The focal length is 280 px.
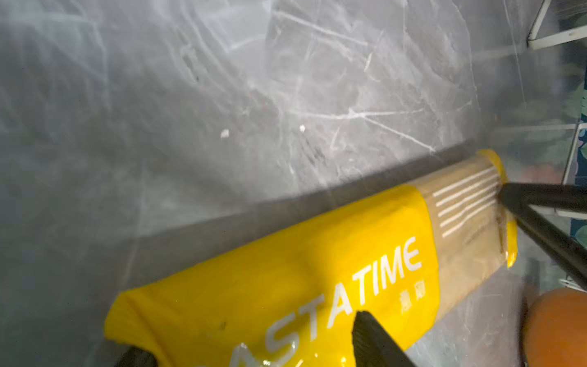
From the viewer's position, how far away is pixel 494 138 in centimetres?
29.0

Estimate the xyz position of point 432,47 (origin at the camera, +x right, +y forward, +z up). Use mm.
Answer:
(97, 200, 90)

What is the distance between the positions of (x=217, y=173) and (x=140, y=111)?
33 millimetres

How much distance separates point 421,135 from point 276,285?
153 mm

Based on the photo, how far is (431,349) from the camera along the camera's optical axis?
0.763 ft

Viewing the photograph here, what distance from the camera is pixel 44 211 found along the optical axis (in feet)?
0.232

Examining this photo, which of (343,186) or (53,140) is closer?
(53,140)

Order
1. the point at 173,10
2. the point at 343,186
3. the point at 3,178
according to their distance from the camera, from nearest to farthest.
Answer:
the point at 3,178 → the point at 173,10 → the point at 343,186

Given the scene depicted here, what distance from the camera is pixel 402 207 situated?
15.0 centimetres

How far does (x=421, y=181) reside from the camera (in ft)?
0.563

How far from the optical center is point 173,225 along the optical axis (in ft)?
0.309

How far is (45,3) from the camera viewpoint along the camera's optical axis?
67 mm

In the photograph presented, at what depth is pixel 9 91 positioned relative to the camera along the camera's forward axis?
0.209ft

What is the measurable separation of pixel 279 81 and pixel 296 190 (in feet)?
0.153

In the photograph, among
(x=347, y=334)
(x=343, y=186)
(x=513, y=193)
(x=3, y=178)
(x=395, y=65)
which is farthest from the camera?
(x=513, y=193)

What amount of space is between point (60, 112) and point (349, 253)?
0.112 meters

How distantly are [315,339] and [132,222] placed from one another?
2.95 inches

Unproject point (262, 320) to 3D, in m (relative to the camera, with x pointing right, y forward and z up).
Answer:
(-0.011, 0.091, -0.042)

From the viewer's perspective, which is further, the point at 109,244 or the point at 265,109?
the point at 265,109

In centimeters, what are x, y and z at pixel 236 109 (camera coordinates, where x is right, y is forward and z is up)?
(-2.3, 10.6, 2.7)

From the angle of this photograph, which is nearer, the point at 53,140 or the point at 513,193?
the point at 53,140

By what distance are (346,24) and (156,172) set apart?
0.116 meters

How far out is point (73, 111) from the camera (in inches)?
2.86
